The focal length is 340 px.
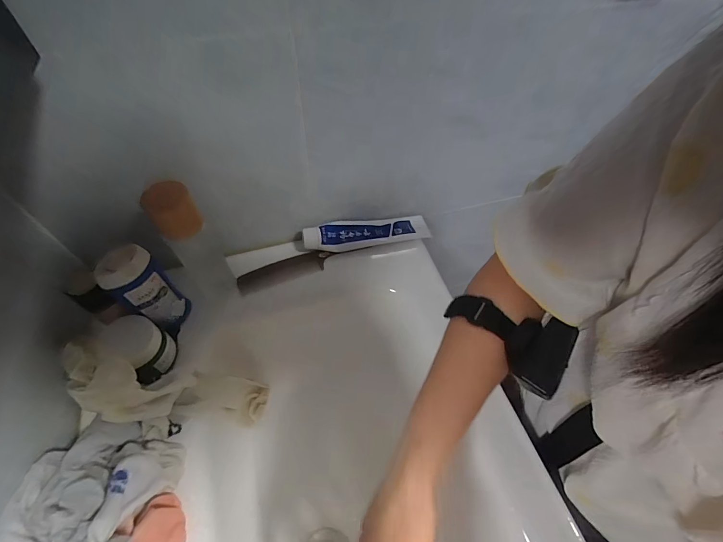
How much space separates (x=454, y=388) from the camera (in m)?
0.290

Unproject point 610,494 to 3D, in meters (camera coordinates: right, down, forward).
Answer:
(0.220, 0.198, 0.299)

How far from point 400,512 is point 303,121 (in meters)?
0.373

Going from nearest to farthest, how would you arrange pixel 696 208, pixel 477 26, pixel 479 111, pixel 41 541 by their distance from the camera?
pixel 696 208
pixel 41 541
pixel 477 26
pixel 479 111

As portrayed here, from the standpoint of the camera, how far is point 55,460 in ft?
0.988

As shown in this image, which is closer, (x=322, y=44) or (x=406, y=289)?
(x=322, y=44)

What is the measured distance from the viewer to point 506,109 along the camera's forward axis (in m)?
0.468

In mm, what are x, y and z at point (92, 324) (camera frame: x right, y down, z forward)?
(-300, 60, 376)

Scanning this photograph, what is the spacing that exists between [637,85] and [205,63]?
1.913 feet

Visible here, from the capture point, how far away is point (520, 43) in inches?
15.68

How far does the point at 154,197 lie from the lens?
12.71 inches

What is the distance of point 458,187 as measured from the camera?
0.551 m

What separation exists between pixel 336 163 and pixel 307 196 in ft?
0.214

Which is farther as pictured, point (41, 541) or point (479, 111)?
point (479, 111)

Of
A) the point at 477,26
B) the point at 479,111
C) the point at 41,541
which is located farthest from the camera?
the point at 479,111

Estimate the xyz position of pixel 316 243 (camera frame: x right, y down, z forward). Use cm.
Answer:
(-6.6, -3.9, 49.3)

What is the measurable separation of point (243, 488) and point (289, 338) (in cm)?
19.8

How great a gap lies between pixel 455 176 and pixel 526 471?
15.91 inches

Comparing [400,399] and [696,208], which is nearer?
[696,208]

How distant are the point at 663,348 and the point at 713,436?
0.049 metres

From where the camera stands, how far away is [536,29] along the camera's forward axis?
391 mm

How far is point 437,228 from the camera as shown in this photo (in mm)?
609

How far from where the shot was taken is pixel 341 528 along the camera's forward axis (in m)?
0.429
